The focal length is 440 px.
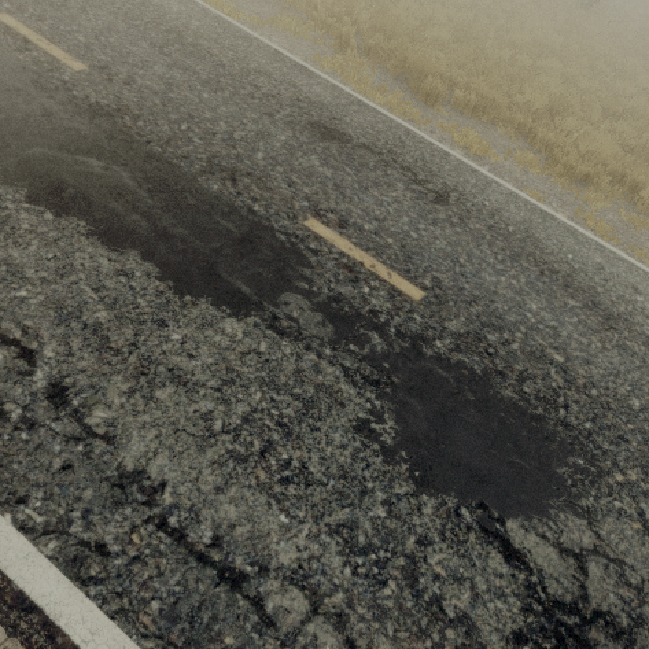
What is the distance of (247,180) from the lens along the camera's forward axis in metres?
5.03

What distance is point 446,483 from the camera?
10.7 ft

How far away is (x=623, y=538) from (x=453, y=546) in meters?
1.50

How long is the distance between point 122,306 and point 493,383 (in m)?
3.28

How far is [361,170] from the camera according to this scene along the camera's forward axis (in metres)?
5.84

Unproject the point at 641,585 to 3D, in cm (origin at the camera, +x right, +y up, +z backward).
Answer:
(236, -194, -308)

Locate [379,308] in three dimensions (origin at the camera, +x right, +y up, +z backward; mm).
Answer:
(545, 153, -4258)

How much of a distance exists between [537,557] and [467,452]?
2.85 feet

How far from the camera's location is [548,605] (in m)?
2.86

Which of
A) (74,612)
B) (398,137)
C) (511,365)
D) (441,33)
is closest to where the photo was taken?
(74,612)

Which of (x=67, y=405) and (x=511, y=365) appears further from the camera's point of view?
(x=511, y=365)

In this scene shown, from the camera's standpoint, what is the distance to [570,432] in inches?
151

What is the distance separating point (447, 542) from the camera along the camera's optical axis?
2.99 m

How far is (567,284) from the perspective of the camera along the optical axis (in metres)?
5.39

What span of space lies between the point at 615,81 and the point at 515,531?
49.4ft

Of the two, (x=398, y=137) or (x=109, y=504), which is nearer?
(x=109, y=504)

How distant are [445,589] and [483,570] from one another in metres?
0.33

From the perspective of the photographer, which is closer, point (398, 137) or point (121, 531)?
point (121, 531)

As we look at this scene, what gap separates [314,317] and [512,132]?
23.2 ft

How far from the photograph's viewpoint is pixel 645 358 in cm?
480

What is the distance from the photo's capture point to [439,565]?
9.47ft

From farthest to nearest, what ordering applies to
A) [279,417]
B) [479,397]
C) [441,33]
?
[441,33] > [479,397] > [279,417]

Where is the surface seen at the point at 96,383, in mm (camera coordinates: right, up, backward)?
(-1602, -424, -3186)
